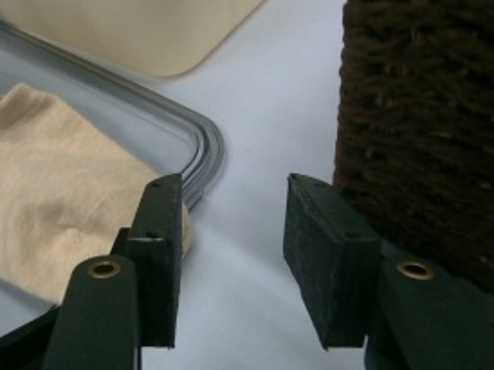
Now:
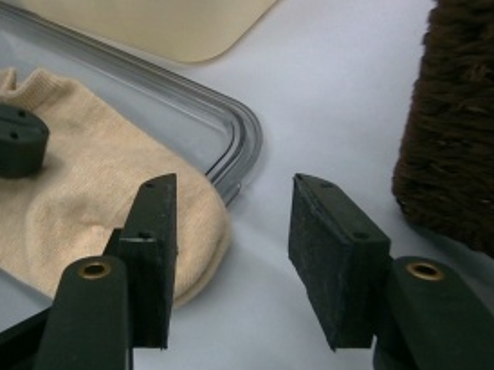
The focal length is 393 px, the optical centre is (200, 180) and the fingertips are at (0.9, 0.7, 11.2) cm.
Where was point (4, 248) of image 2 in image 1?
out of view
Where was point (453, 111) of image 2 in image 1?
[369, 130]
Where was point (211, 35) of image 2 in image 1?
[182, 51]
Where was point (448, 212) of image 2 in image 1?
[377, 215]
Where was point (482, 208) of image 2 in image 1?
[401, 212]
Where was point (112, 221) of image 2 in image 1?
[86, 224]
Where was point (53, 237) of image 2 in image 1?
[31, 238]
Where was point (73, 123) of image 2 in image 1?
[51, 135]
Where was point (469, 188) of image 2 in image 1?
[390, 195]
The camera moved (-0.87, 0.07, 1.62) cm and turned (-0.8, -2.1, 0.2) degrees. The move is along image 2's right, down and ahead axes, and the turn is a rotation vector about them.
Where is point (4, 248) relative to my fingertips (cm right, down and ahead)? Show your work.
Same point in image 1: out of view, so can't triangulate
Depth ≈ 14.9 cm
Right of the camera = (x - centre x) × depth / focal length = (4 - 200) × 14.9 / 393 = -7.4 cm
Down from the camera = (y - centre y) × depth / focal length = (248 - 180) × 14.9 / 393 = 2.6 cm
From the fingertips = (right, down, depth) - fingertips = (-7.4, 2.6, 14.9) - (0.9, 0.7, 11.2) = (-8.3, 1.9, 3.7) cm
Would the fingertips close on that exact spot? no
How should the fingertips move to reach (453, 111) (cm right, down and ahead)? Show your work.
Same point in image 1: (369, 130)
Lens distortion: small
Corrected for the turn = (369, 130) rotated by (0.8, 2.1, -0.2) degrees = (387, 123)
Shift in x = 387 - 453 = -66 px
Pixels from centre = 387 - 200 = 187 px
Depth = (focal length × move right - pixels from centre × move ahead) / shift = (393 × (-0.87) - 187 × 1.62) / (-66) = (-341.91 - 302.94) / (-66) = -644.85 / (-66) = 9.8 cm
Right of the camera = (x - centre x) × depth / focal length = (453 - 200) × 9.8 / 393 = 6.3 cm
Down from the camera = (y - centre y) × depth / focal length = (111 - 180) × 9.8 / 393 = -1.7 cm
From the fingertips = (right, down, depth) - fingertips = (6.3, -1.7, 9.8) - (0.9, 0.7, 11.2) = (5.4, -2.4, -1.4) cm
Would the fingertips close on that exact spot? no
